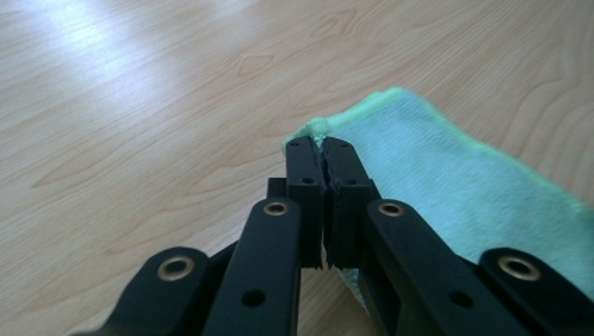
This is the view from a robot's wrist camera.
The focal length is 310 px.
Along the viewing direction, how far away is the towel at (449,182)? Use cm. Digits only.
13.2
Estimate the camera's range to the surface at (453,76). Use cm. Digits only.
21.2
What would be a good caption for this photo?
A dark gripper meets the corner of a soft turquoise cloth.
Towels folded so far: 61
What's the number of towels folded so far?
61 towels
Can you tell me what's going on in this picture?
A black robotic gripper is closed at the corner of a light blue-green cloth lying on a pale wood-grain surface.
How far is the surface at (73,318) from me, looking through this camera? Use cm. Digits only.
11.4
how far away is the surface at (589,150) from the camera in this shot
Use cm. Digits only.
17.8
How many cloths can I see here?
There is one cloth.
